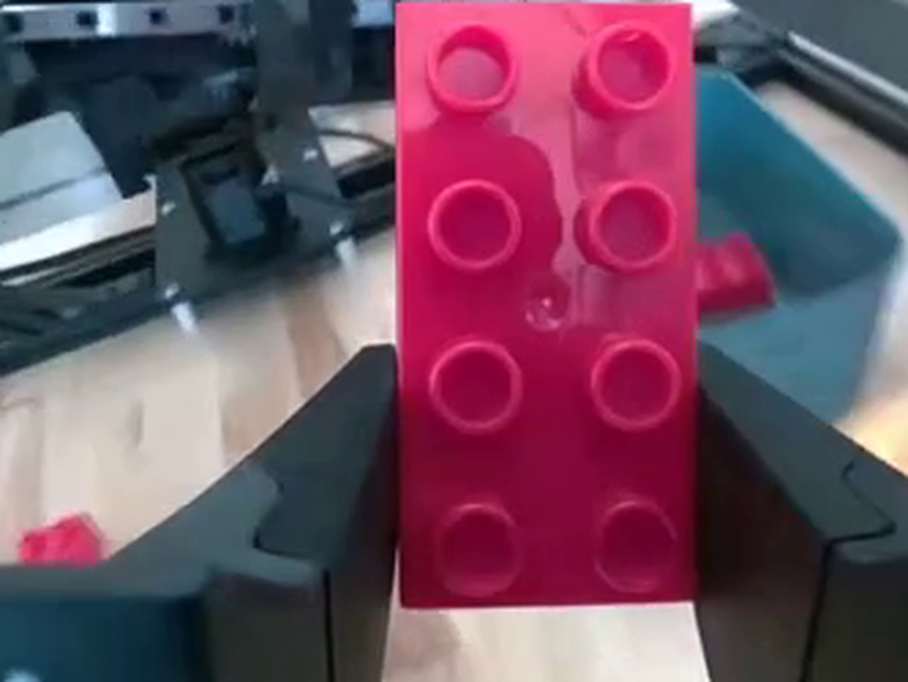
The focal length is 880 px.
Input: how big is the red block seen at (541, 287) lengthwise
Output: 6.3 cm.
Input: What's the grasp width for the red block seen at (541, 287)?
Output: Probably around 3.2 cm.
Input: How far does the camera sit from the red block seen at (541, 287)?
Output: Its depth is about 9.3 cm.
